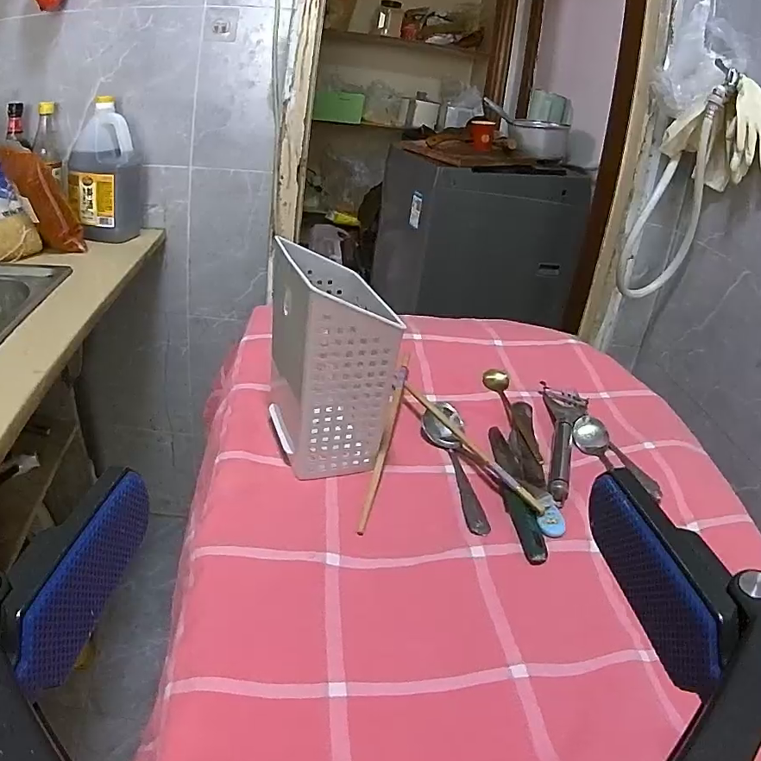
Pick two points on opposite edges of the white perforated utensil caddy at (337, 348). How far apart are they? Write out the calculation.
True size: about 17.9 cm
Edges: (334, 474), (339, 265)
Apparent size = sqrt((339 - 334)^2 + (474 - 265)^2) = 209 px
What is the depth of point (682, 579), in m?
0.068
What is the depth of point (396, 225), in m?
1.634
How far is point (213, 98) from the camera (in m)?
0.848
